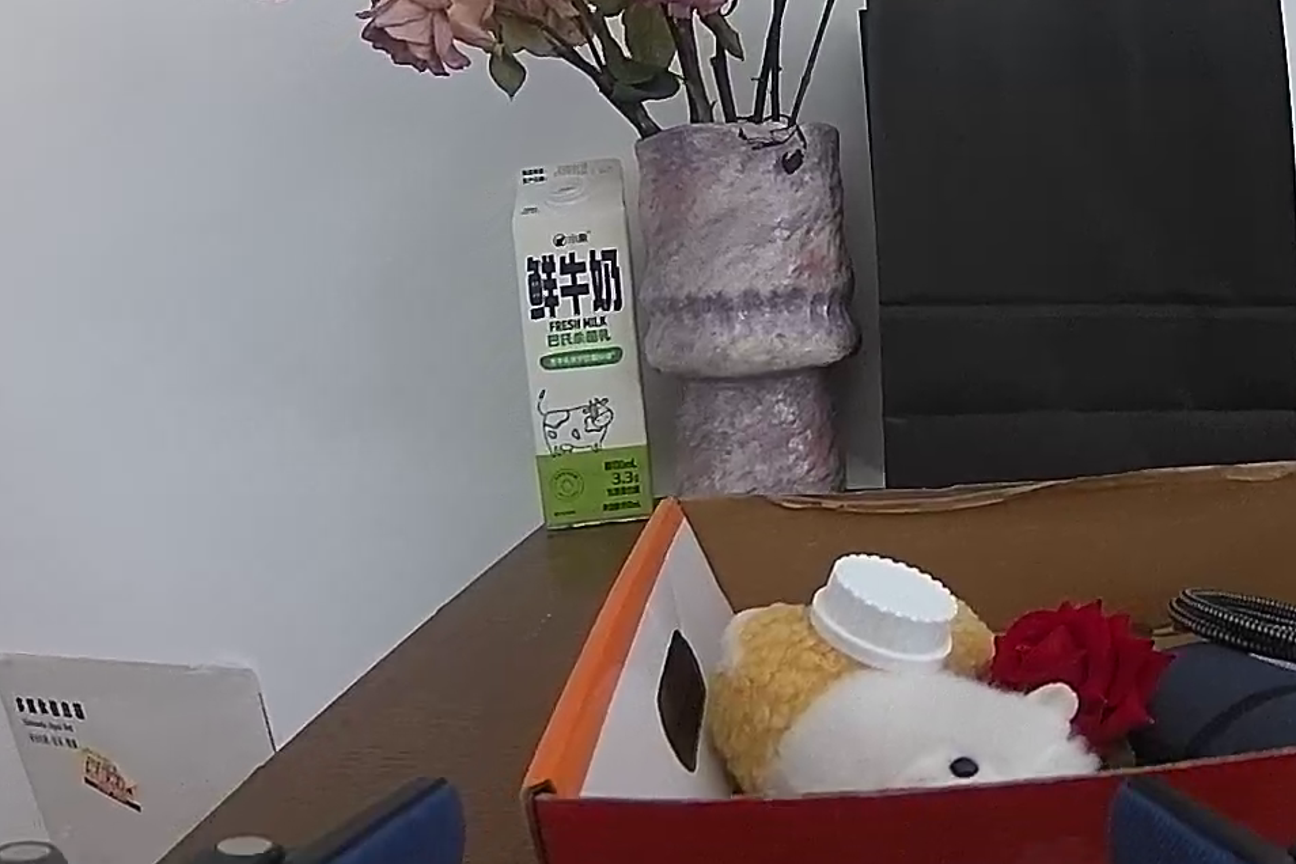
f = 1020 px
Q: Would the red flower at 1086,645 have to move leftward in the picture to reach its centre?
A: yes
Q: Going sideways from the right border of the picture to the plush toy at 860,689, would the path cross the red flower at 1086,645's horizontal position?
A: yes
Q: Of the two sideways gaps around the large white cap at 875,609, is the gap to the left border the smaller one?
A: no
